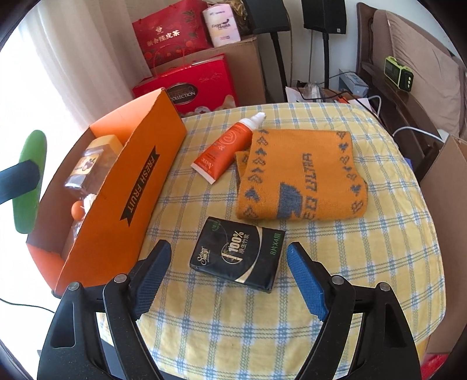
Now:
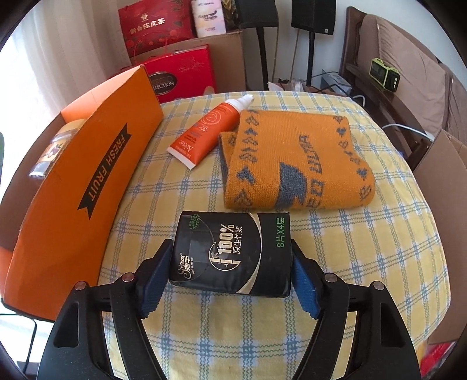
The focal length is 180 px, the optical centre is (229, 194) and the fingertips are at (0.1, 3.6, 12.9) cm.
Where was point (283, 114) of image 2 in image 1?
[290, 133]
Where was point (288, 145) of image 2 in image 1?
[291, 164]
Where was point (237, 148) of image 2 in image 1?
[247, 168]
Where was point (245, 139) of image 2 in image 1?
[255, 160]
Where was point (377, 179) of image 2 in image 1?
[377, 190]
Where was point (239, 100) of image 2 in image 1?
[253, 119]
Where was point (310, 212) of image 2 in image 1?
[308, 222]
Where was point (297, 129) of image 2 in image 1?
[301, 147]
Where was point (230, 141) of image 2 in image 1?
[244, 160]
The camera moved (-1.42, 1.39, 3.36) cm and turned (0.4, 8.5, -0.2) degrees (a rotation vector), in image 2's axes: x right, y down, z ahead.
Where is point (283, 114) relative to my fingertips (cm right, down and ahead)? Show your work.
Match in image 1: (290, 133)
Lens distortion: too large to triangulate
Estimated depth ≈ 17.0 cm
Right of the camera ≈ 5.7 cm
Down from the camera ≈ -8.3 cm
From the fingertips = (right, down, depth) - fingertips = (5.7, -8.3, 17.0) - (0.1, 3.6, 12.9) = (5.6, -11.9, 4.1) cm
Between the fingers? no
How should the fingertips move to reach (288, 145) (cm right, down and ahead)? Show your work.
Match in image 1: (291, 164)
Lens distortion: small
Without the rotation = (291, 164) rotated by (-0.4, -8.5, 0.2) degrees = (262, 167)
Disparity in x = 262 - 288 = -26 px
Pixels from centre = 262 - 229 = 33 px
Depth = (focal length × move right - pixels from centre × move ahead) / disparity = (180 × (-1.42) - 33 × 3.36) / (-26) = (-255.6 - 110.88) / (-26) = -366.48 / (-26) = 14.1 cm
Right of the camera ≈ 5.0 cm
Down from the camera ≈ -4.1 cm
From the fingertips = (right, down, depth) - fingertips = (5.0, -4.1, 14.1) - (0.1, 3.6, 12.9) = (4.9, -7.7, 1.2) cm
Between the fingers? no
